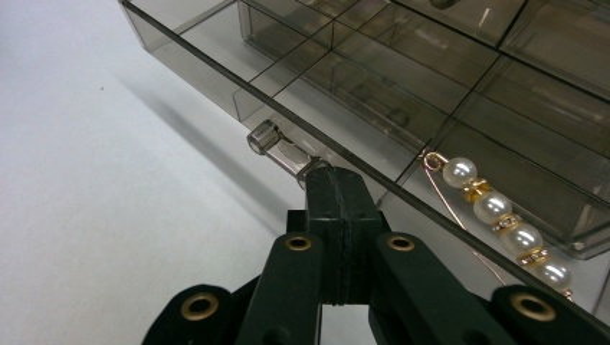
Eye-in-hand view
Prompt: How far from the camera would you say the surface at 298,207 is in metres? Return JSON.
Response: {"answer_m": 0.155}

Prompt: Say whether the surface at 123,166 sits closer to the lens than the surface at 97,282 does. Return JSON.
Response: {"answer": false}

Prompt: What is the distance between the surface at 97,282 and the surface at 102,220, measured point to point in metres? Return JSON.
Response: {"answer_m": 0.029}

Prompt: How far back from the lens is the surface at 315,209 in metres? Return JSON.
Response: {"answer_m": 0.081}

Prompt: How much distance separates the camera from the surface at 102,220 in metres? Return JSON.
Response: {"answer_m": 0.147}

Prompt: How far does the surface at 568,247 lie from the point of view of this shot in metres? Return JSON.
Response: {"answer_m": 0.142}

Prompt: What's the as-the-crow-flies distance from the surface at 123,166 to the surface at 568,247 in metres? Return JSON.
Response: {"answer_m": 0.222}

